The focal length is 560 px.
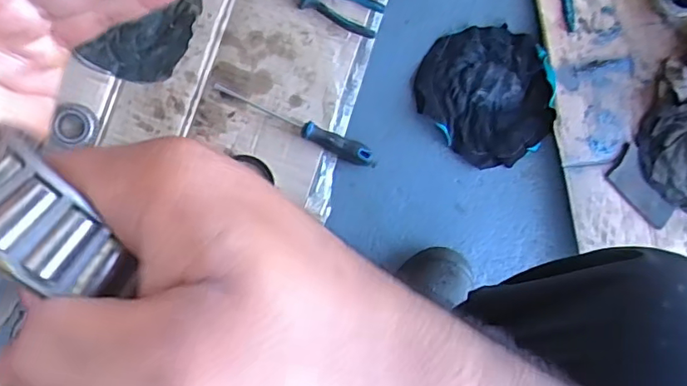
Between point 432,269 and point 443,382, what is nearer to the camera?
point 443,382

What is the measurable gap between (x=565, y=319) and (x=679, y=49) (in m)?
0.725

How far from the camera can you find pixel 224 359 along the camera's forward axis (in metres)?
0.119

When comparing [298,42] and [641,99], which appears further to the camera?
[641,99]

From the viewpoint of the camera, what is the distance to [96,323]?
0.120 metres

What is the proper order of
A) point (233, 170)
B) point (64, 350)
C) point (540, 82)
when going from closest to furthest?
point (64, 350)
point (233, 170)
point (540, 82)

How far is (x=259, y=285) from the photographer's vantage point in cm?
12.7

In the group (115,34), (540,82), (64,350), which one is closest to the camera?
(64,350)

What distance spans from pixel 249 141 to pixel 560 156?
16.47 inches

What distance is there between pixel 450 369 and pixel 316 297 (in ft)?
0.146

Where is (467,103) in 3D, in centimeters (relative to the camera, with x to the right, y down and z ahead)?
(16.8, -12.2, 76.7)

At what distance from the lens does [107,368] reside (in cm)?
11.5

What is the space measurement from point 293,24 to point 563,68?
384mm

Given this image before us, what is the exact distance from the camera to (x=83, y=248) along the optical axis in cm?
13.7

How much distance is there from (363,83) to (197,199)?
0.650 m

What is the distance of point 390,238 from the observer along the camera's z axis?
2.546 feet

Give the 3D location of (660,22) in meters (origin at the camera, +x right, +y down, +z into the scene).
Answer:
(0.486, -0.260, 0.864)

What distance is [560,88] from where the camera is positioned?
78.6 cm

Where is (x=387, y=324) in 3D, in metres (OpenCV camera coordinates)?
(0.012, 0.035, 0.151)

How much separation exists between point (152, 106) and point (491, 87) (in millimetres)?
451

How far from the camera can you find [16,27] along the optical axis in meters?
0.164

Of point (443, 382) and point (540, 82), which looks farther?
point (540, 82)

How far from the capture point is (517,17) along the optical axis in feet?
2.665
